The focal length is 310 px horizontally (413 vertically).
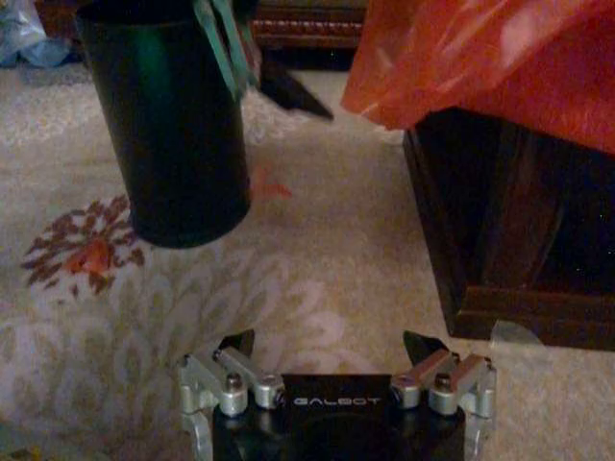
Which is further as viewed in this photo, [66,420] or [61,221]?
[61,221]

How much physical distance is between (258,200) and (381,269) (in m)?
0.264

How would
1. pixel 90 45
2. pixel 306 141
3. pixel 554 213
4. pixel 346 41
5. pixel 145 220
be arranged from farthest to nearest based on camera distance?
pixel 346 41 → pixel 306 141 → pixel 145 220 → pixel 90 45 → pixel 554 213

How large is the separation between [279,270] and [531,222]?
34.1cm

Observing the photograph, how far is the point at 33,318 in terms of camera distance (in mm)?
439

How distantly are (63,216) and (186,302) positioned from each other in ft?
1.047

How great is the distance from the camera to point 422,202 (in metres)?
0.581

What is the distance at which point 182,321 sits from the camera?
440mm

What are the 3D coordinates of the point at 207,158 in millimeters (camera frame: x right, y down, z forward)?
(-164, -92, 491)

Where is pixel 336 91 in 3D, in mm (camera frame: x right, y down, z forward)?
(81, -339, 971)

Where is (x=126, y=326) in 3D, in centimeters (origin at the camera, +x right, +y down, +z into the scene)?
(-25.9, 9.4, 43.4)

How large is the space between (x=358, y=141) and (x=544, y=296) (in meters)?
0.487

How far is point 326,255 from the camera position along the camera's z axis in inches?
20.71

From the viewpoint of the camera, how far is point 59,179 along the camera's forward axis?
2.156ft

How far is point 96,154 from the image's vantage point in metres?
0.724

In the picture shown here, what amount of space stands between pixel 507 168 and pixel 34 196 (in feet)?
2.674

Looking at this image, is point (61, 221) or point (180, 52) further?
point (61, 221)

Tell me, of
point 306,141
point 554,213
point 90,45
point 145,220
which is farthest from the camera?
point 306,141

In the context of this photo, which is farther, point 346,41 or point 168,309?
point 346,41

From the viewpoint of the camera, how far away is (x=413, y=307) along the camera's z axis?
45.8 cm

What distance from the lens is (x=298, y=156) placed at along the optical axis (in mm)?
734

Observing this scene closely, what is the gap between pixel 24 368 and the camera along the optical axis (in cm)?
39.3

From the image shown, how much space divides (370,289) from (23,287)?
0.531m
